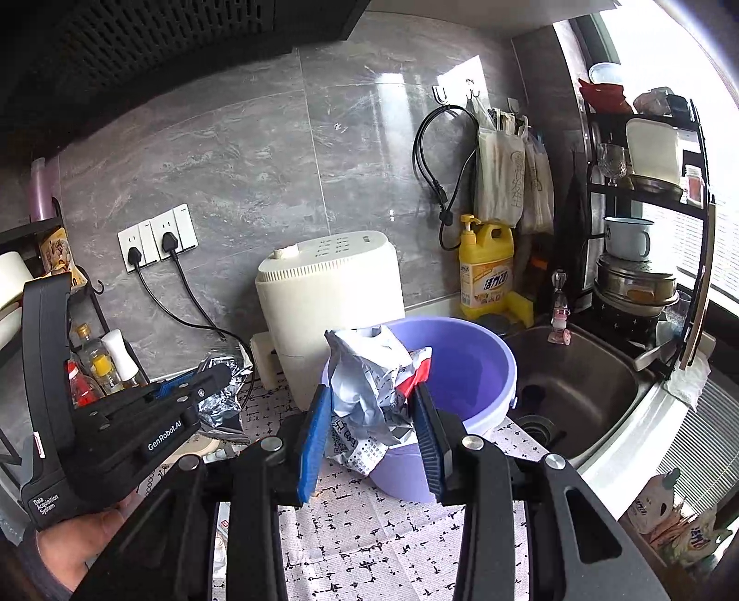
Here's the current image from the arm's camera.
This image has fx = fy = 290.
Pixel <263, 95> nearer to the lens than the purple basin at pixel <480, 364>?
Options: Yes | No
No
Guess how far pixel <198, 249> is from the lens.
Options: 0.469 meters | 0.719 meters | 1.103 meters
0.469 meters
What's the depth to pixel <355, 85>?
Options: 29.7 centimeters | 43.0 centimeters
43.0 centimeters
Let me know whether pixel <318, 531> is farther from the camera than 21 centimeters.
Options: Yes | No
Yes
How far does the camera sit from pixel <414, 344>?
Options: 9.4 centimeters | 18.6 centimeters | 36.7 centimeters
36.7 centimeters
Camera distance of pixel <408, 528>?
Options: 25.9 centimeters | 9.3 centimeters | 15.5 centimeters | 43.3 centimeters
25.9 centimeters
